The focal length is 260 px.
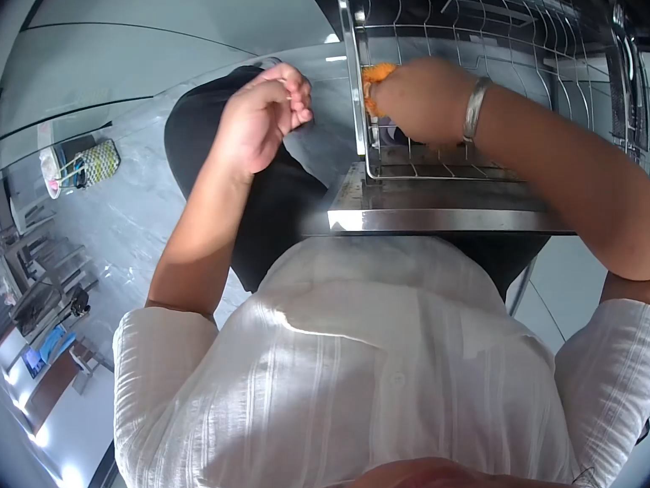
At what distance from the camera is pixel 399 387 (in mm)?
146

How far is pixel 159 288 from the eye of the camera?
271 millimetres

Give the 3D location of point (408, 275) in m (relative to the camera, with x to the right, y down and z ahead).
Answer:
(0.078, 0.029, 0.232)

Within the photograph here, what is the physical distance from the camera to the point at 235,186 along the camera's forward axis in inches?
10.11

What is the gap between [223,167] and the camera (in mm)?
233

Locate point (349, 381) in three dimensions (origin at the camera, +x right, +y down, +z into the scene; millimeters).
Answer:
(15, 86, 147)

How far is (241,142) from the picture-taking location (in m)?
0.224

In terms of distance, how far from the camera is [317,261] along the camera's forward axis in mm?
250

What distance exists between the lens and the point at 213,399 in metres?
0.129

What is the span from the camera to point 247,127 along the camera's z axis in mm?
216

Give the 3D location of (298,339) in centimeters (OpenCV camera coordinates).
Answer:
(-1.6, 5.6, 14.5)

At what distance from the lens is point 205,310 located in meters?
0.299
